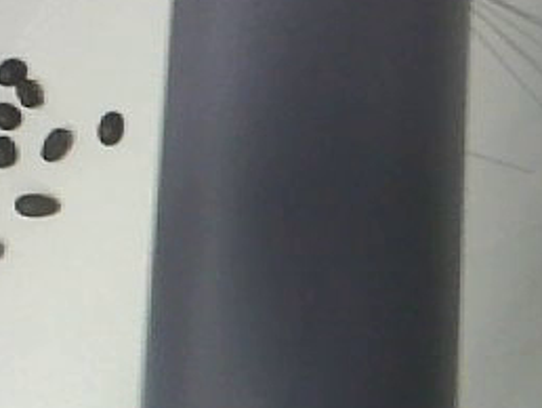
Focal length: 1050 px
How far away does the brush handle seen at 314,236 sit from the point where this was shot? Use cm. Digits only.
8.4

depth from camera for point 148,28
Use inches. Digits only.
12.8

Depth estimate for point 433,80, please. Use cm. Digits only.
9.1

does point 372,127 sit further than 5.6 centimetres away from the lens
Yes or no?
yes

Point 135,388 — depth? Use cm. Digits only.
31.4

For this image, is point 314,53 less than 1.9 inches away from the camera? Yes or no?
no

